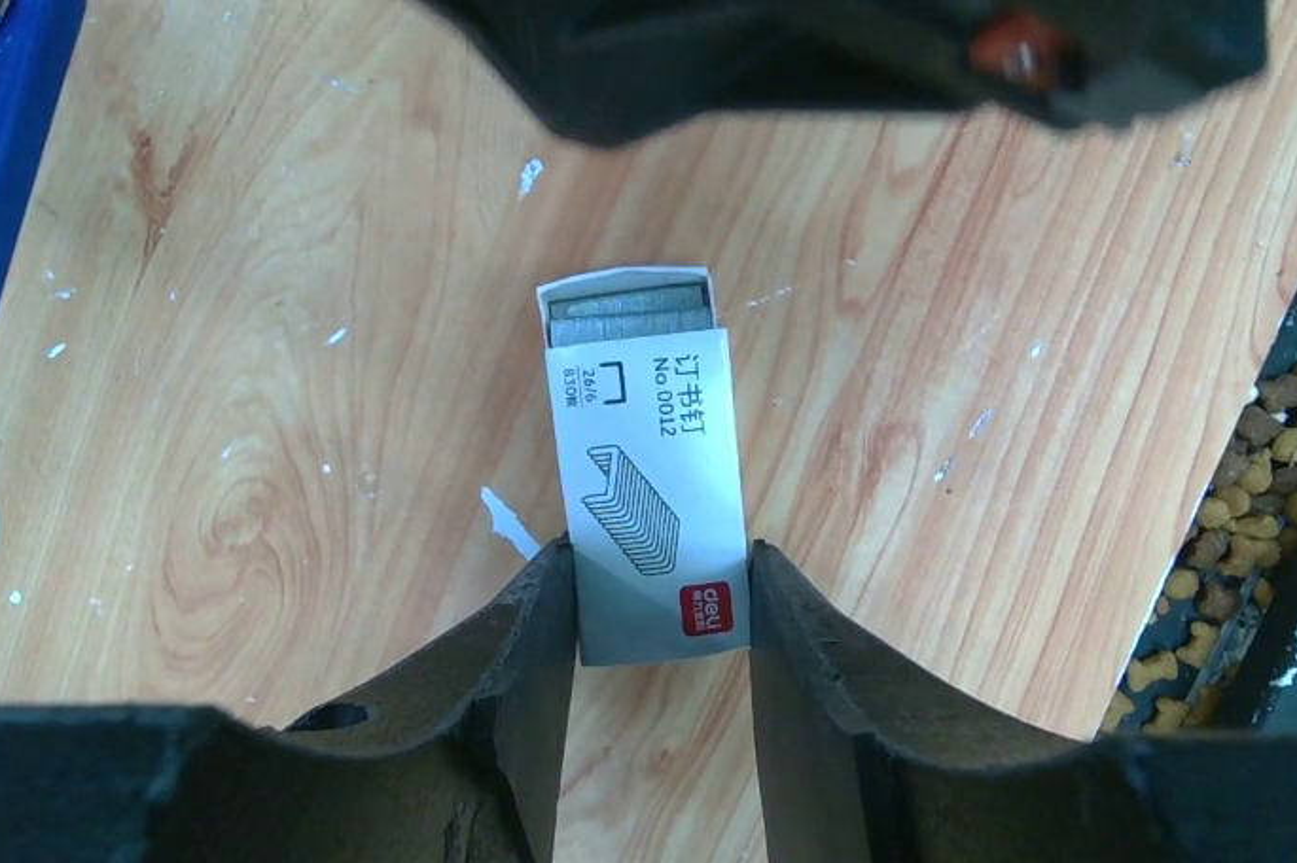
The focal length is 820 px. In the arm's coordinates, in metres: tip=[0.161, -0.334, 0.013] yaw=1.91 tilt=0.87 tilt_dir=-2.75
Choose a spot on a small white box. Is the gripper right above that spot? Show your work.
Small white box: pixel (640, 388)
Where the gripper would land: (667, 557)
Gap right in the image ≈ -0.004 m
Gap up in the image ≈ 0.029 m
Image right, in the arm's axes = (cos(yaw), sin(yaw)) = (cos(1.91), sin(1.91)) = (-0.333, 0.943)
Image up, in the arm's axes = (-sin(yaw), cos(yaw)) = (-0.943, -0.333)
Move = gap right × image right + gap up × image up = -0.004 × (-0.333, 0.943) + 0.029 × (-0.943, -0.333) = (-0.026, -0.013) m
Target = tip + move = (0.161, -0.334) + (-0.026, -0.013) = (0.135, -0.347) m
Distance to move = √((-0.026)² + (-0.013)²) = 0.029 m
Lined up (within 0.02 m)? 0.029 ≥ 0.02, so no
